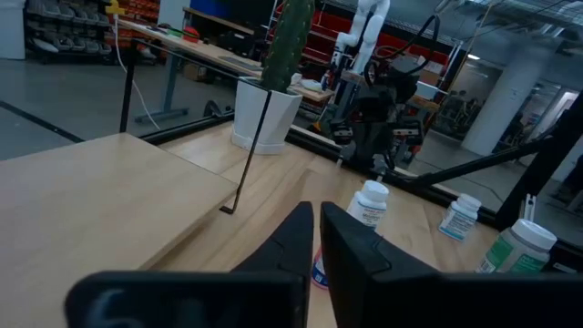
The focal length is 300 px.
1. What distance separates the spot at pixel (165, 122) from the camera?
Maybe 117.2 inches.
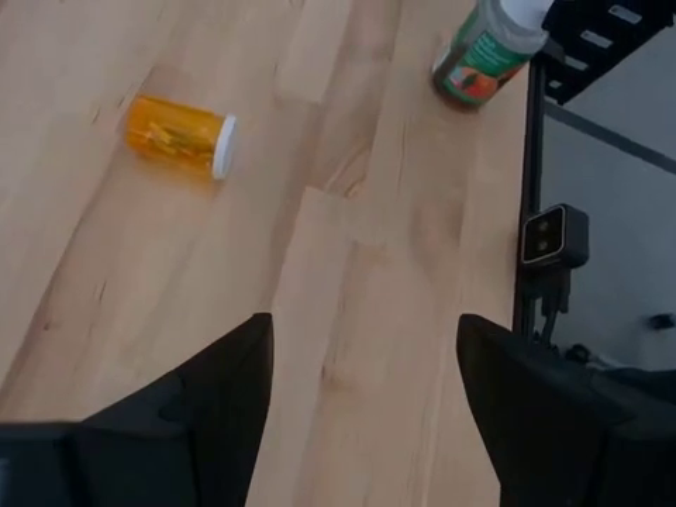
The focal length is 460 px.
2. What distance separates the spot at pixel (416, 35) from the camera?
Maybe 17.8 inches.
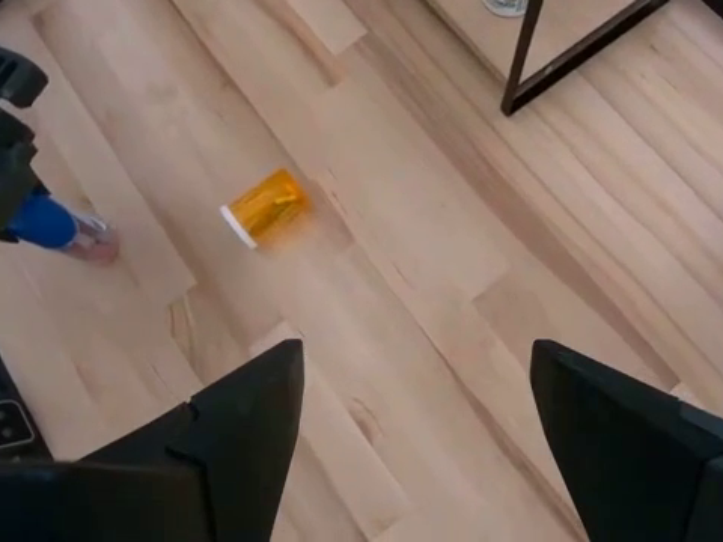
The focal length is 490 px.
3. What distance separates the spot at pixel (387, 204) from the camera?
Maybe 17.5 inches.
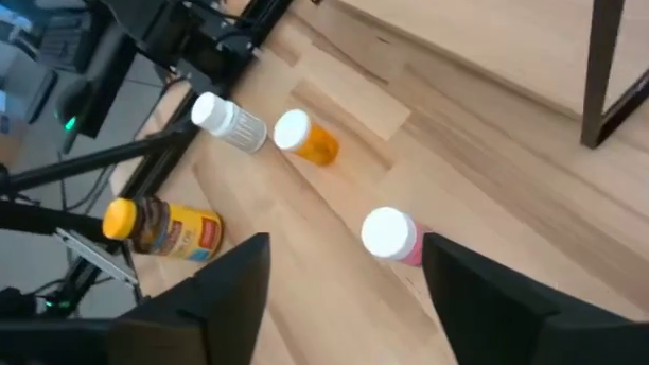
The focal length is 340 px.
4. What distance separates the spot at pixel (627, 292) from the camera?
Maybe 9.1 inches.
